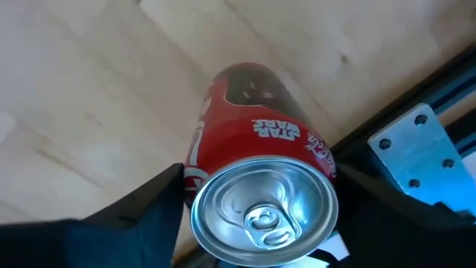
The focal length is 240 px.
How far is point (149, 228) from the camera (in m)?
0.064
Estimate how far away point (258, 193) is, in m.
0.085
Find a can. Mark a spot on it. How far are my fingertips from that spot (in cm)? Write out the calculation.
Where the fingertips would meet: at (261, 176), depth ~ 10.9 cm
Can: at (260, 171), depth ~ 8.3 cm
Ahead = object depth - fingertip depth = 8.3 - 10.9 = -2.6 cm
Right of the fingertips ~ -0.3 cm
Down from the fingertips ~ -0.6 cm
Straight-line distance = sqrt(ahead**2 + right**2 + down**2) = sqrt((-2.6)**2 + (-0.3)**2 + (-0.6)**2) = 2.7 cm
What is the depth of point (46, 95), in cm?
18.9
